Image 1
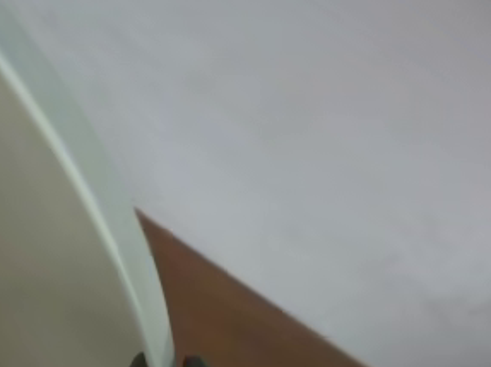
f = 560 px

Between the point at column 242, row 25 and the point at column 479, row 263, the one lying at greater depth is the point at column 479, row 263.
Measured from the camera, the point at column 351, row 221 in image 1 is 58.0 cm away.
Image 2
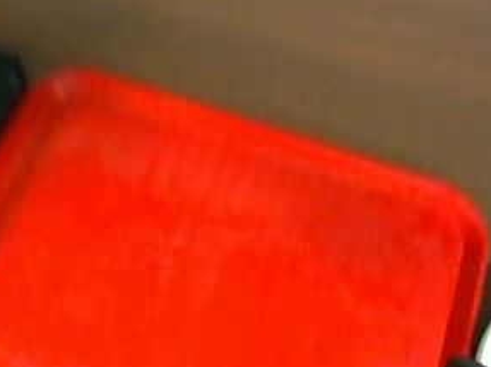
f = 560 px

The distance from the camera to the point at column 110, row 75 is 50.3 cm.
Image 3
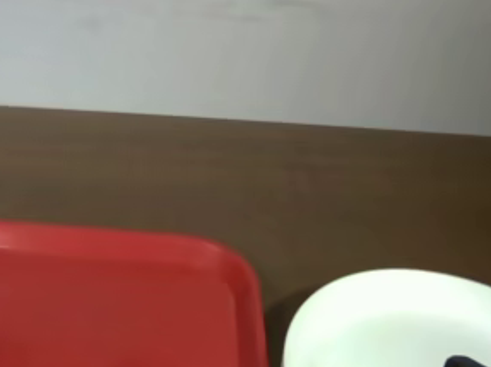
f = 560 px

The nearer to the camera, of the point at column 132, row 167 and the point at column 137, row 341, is the point at column 137, row 341.
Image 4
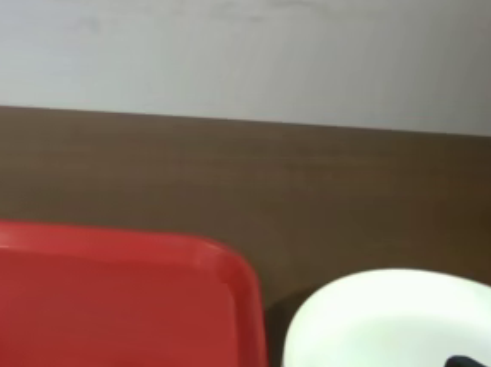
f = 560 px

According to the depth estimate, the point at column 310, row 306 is 33.2 cm from the camera.
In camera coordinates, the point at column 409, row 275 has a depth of 37.1 cm.
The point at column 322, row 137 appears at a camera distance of 62.4 cm.
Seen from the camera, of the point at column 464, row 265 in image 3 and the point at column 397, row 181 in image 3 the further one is the point at column 397, row 181 in image 3.
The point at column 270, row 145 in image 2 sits 49.8 cm from the camera.
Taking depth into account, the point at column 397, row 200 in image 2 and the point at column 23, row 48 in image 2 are 37.8 cm apart.
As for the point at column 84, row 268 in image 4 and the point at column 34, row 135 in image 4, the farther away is the point at column 34, row 135 in image 4.
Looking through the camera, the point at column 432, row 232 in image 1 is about 58.5 cm away.
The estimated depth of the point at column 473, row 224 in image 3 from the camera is 50.2 cm.
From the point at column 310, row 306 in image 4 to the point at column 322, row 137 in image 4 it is 32.0 cm.
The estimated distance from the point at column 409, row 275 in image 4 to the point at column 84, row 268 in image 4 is 21.4 cm.
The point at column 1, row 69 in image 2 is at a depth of 49.4 cm.
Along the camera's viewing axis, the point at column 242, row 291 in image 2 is 44.5 cm out.
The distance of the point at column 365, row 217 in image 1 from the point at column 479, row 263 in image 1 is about 13.6 cm.
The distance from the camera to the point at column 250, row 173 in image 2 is 48.8 cm.
